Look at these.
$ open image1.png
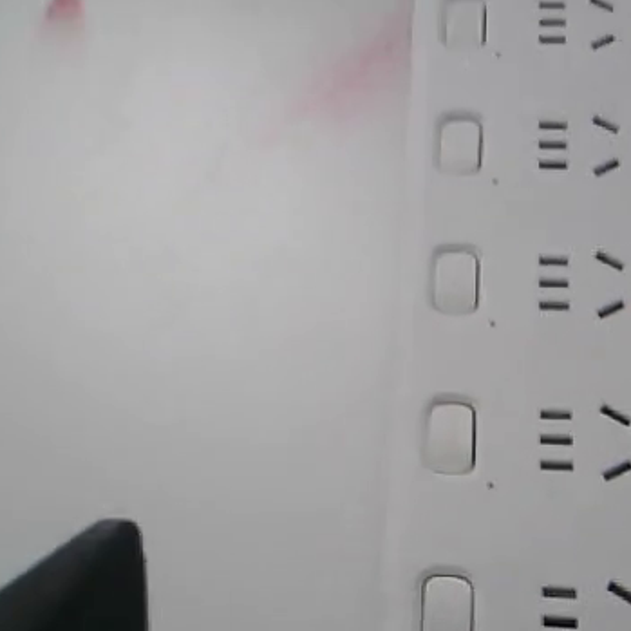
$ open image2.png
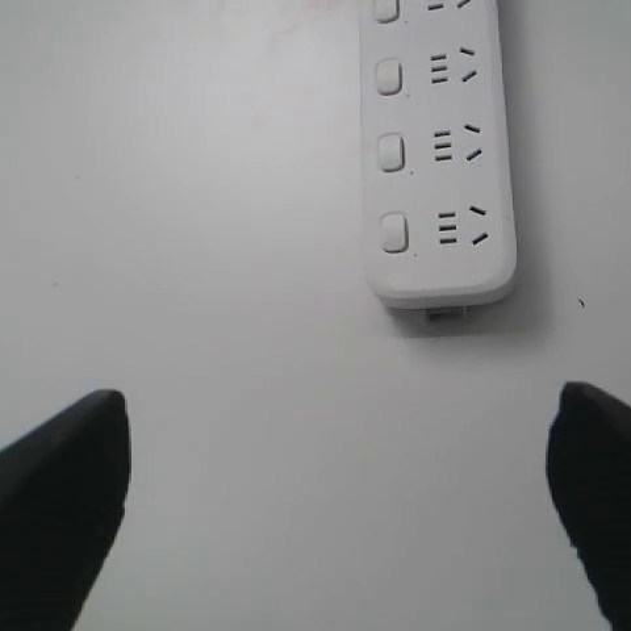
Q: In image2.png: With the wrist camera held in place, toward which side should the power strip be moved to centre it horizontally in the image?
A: left
